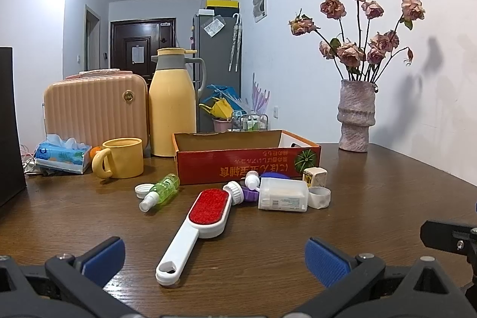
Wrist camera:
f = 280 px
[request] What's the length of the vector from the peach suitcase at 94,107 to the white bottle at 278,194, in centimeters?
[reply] That's roughly 55.7 centimeters.
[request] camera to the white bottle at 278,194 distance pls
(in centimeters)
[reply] Roughly 45.7 centimeters from the viewpoint.
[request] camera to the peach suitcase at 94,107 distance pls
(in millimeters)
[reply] 723 millimeters from the camera.
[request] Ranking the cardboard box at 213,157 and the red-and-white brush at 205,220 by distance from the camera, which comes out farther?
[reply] That would be the cardboard box.
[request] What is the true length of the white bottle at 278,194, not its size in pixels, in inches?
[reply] Best guess, 3.2 inches.
